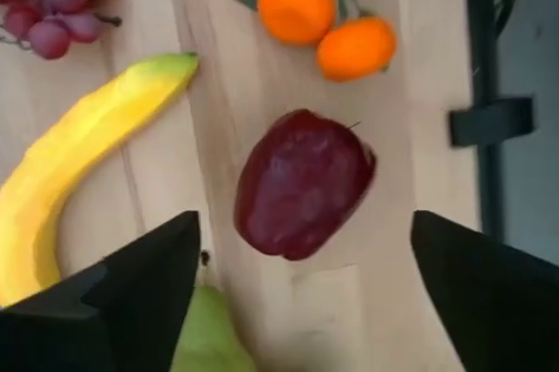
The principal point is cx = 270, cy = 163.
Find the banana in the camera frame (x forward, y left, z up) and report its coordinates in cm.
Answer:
(20.7, 11.8, -0.6)
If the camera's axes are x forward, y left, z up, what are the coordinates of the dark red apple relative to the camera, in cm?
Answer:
(19.2, -1.6, -1.1)
